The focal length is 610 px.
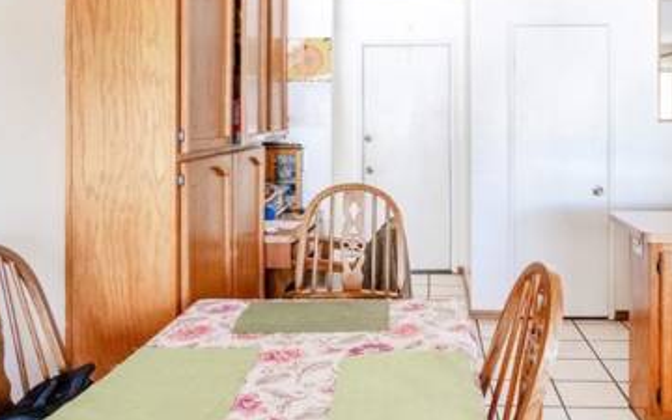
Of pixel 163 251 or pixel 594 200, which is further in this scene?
pixel 594 200

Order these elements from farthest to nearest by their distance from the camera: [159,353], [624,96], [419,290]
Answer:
[419,290] > [624,96] > [159,353]

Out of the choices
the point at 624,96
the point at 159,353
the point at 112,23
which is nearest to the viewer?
the point at 159,353

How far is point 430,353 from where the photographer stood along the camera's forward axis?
1.53 meters

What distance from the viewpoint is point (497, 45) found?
12.3ft

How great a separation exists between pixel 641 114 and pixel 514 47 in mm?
933

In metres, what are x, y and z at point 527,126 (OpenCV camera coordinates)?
(1.26, -0.55, 3.83)

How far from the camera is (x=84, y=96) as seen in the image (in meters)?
2.05

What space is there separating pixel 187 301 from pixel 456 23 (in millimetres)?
3373

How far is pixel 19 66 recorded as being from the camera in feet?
6.08

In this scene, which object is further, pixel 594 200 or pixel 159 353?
pixel 594 200

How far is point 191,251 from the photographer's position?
219 cm

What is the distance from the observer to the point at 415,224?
4.95 meters

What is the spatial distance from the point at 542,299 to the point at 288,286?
1.87 meters

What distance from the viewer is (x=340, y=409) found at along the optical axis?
4.22 feet

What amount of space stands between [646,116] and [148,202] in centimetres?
310

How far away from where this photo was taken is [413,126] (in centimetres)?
482

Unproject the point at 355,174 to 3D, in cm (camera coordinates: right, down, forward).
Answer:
(19, -31, 492)

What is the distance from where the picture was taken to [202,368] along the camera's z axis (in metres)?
1.51

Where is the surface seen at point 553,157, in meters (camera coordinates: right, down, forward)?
(1.43, -0.35, 3.83)

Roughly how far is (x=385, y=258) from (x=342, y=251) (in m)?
0.18

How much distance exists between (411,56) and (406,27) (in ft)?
0.80

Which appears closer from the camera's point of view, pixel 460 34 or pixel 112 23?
pixel 112 23
